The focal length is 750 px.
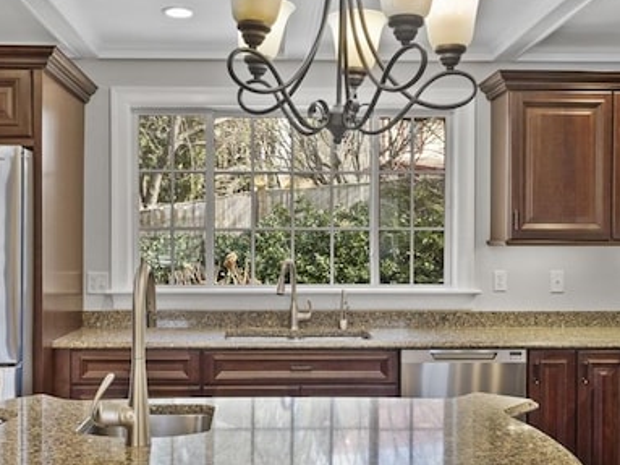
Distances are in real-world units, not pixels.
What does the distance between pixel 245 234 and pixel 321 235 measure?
1.46 feet

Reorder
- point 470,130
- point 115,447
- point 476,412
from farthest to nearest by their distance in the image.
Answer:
point 470,130 → point 476,412 → point 115,447

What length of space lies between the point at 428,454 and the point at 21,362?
7.27 ft

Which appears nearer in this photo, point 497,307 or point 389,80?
point 389,80

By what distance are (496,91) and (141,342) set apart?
116 inches

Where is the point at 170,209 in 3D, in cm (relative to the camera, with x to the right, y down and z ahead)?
(-81, -13, 433)

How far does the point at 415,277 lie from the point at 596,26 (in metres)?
1.63

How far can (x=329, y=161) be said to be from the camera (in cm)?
438

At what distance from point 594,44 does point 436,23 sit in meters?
2.43

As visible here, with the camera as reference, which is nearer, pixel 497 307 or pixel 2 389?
pixel 2 389

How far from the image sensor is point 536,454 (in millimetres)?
1668

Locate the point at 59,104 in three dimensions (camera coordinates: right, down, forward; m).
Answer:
(-1.24, -0.63, 3.69)

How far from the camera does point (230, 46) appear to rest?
4.07 meters

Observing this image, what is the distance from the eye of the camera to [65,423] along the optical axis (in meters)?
1.94

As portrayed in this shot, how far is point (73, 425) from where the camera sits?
75.8 inches

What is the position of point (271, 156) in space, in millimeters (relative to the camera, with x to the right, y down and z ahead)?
(-227, -441, 4363)

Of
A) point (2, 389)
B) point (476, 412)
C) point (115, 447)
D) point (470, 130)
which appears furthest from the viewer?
point (470, 130)

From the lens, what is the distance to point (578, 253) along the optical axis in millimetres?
4280

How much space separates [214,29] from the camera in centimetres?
379

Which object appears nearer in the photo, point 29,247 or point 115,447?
point 115,447

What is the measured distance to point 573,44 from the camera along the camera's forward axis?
4.13 meters

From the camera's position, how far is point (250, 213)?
435 cm

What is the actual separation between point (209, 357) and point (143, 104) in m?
1.56
